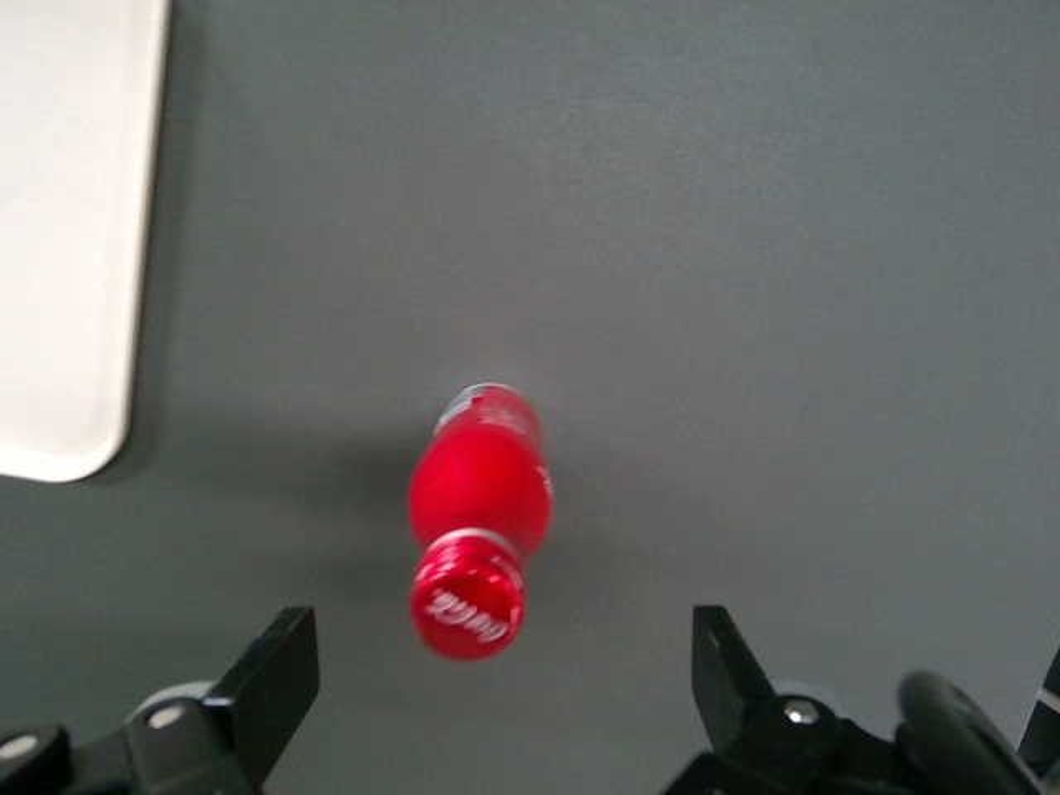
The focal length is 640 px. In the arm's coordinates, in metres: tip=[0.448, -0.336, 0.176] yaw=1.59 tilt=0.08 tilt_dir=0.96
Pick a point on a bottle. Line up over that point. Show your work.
Bottle: at (481, 496)
Spot straight below the gripper: (497, 617)
Offset right in the image ≈ -0.004 m
Offset up in the image ≈ 0.018 m
Image right, in the arm's axes = (cos(yaw), sin(yaw)) = (cos(1.59), sin(1.59)) = (-0.019, 1.000)
Image up, in the arm's axes = (-sin(yaw), cos(yaw)) = (-1.000, -0.019)
Move = offset right · image right + offset up · image up = -0.004 · (-0.019, 1.000) + 0.018 · (-1.000, -0.019) = (-0.018, -0.004) m
New position = tip + move = (0.448, -0.336) + (-0.018, -0.004) = (0.430, -0.340) m
Distance to move = √((-0.018)² + (-0.004)²) = 0.018 m
Lined up before the move (within 0.02 m)? 0.018 < 0.02, so yes
